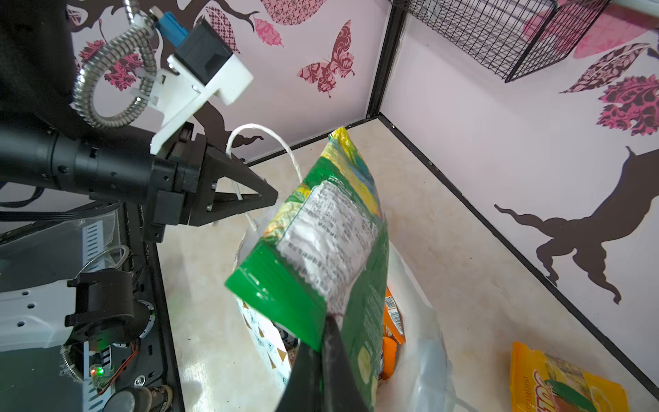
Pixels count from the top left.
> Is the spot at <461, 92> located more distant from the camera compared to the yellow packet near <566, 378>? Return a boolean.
true
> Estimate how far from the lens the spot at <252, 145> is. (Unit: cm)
68.3 cm
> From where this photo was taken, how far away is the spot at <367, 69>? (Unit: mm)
698 mm
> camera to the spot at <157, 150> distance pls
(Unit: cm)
16.8 cm
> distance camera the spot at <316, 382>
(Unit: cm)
6.3 cm
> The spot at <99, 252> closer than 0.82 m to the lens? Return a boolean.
true
